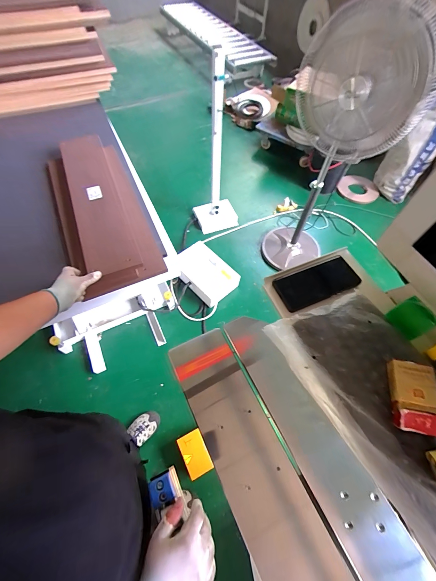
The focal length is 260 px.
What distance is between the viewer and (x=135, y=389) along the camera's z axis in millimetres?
1497

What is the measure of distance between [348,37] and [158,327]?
1620mm

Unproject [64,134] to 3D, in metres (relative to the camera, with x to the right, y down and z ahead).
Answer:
(-0.647, -0.656, 1.085)

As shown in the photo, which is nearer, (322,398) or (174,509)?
(322,398)

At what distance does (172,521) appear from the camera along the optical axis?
435 millimetres

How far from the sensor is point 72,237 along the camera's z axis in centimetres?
116.6

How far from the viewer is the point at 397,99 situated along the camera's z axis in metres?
0.998

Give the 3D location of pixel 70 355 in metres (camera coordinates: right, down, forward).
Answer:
(-0.894, 0.396, 1.563)

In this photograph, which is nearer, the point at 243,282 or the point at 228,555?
the point at 228,555

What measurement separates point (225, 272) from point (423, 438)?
1.457 meters

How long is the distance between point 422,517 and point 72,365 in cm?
166.1

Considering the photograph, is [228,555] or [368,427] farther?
[228,555]

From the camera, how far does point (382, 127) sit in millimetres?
1052

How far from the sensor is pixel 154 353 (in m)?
1.615

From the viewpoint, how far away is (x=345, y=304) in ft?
1.525

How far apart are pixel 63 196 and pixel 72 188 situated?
67 millimetres

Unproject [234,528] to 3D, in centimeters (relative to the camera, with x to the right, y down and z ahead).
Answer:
(7.6, 111.7, 121.0)

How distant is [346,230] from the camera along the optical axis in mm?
2219

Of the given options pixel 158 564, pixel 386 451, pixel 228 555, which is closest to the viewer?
pixel 386 451

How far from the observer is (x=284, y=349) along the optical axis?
0.426 m

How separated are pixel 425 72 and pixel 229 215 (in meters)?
1.378

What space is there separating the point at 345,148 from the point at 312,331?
1.138 meters

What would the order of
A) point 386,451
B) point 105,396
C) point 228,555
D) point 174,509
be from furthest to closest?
1. point 105,396
2. point 228,555
3. point 174,509
4. point 386,451
